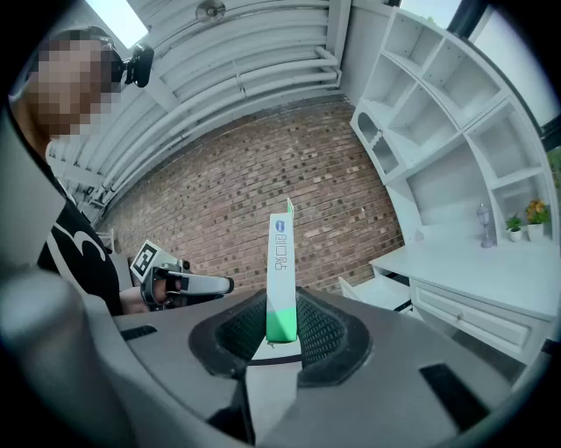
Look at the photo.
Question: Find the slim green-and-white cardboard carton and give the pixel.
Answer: (280, 262)

